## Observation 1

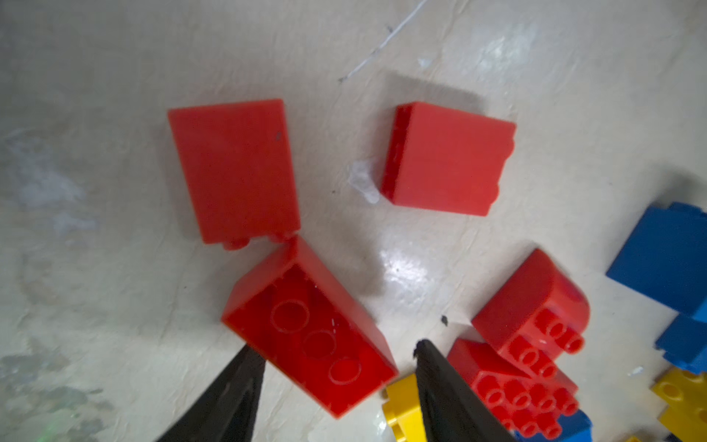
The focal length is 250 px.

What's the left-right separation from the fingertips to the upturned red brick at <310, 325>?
Close to 1.0 centimetres to the left.
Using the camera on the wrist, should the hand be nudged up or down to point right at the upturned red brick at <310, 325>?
Up, in the image.
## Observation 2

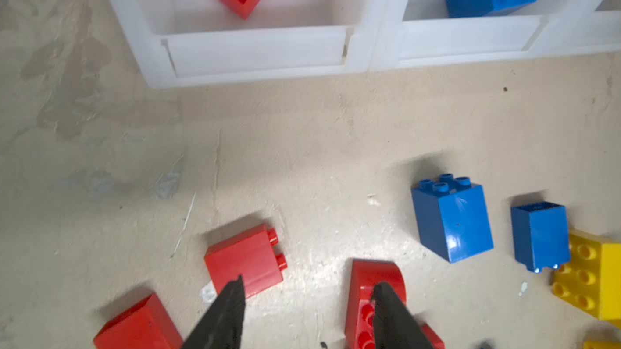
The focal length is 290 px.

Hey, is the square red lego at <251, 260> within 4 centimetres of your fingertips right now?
No.
